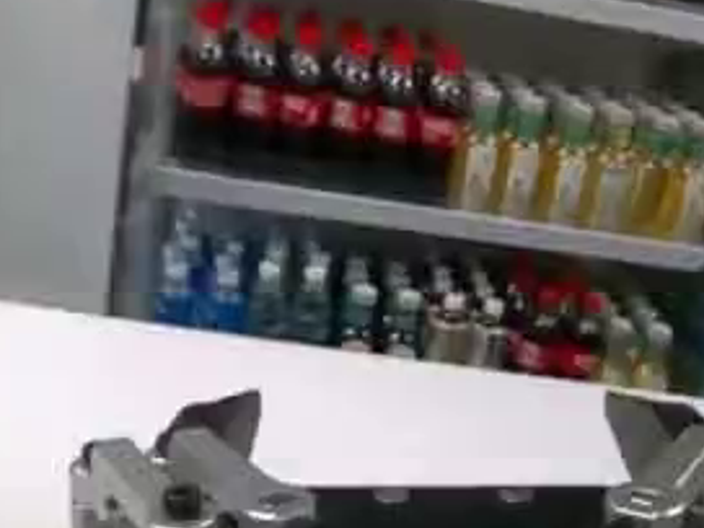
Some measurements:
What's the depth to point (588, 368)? 140 centimeters
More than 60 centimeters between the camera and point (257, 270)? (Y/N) Y
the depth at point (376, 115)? 128 centimeters
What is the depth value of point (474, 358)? 139 centimeters
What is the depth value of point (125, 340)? 58 centimeters
